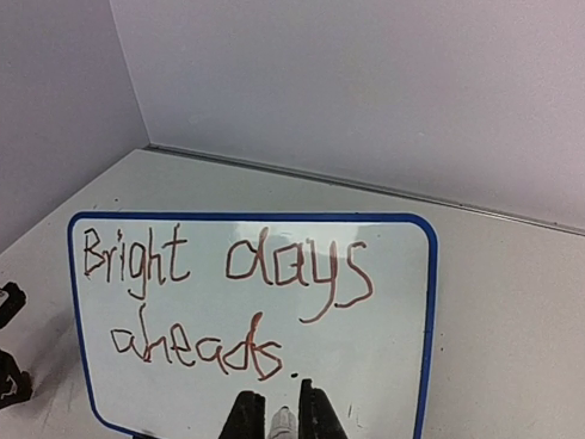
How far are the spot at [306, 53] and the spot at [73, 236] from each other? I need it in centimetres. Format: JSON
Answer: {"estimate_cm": 42.7}
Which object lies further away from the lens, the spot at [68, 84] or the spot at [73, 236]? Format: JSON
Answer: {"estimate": "spot at [68, 84]"}
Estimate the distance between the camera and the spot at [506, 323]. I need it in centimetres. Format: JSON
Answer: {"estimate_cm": 40.3}
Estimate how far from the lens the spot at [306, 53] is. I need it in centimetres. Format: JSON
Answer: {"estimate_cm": 58.0}
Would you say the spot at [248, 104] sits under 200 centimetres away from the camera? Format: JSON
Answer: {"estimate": true}
